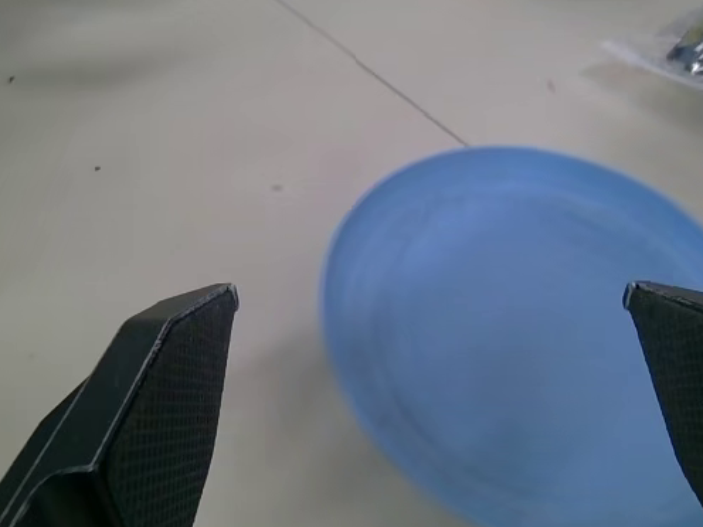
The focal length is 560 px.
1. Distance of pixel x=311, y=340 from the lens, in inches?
9.2 in.
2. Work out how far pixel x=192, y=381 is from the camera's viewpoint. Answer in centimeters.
7.9 cm.
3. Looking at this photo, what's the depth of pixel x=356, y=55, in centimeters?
39.4 cm.
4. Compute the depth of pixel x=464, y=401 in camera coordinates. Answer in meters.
0.221 m.
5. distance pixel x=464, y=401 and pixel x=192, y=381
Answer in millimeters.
162 mm.
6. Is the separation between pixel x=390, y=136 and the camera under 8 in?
No.
